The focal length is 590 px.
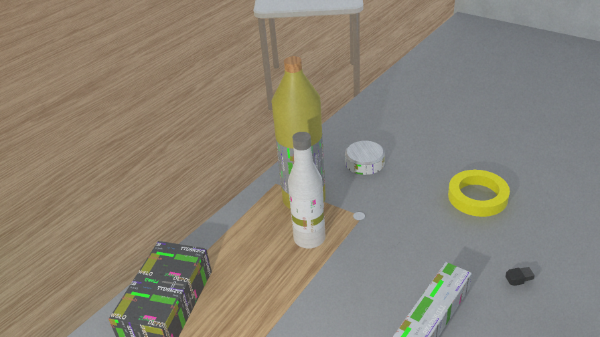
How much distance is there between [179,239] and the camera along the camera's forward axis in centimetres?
201.2

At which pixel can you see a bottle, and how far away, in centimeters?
(306, 195), 100.8 centimeters

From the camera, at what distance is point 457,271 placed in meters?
0.969

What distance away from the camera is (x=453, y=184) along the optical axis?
3.825 feet

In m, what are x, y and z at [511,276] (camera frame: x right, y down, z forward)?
(0.353, 0.180, 0.984)

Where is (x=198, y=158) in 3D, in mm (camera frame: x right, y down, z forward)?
(-408, -42, 2371)

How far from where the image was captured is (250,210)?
1.181m

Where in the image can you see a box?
(162,292)

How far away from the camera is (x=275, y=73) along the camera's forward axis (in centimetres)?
288.0

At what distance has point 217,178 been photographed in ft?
7.406

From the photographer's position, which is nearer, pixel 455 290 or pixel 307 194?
pixel 455 290

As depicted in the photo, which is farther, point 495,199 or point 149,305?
point 495,199

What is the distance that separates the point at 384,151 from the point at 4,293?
1349 millimetres

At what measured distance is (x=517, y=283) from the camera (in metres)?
0.984

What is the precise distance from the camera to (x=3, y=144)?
8.343ft

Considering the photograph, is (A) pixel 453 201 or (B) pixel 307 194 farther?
(A) pixel 453 201

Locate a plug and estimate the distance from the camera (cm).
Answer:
[519,275], 98.2 cm

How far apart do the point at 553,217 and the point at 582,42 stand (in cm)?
75.8

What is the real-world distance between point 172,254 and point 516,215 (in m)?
0.642

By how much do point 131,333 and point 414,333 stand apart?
436 mm
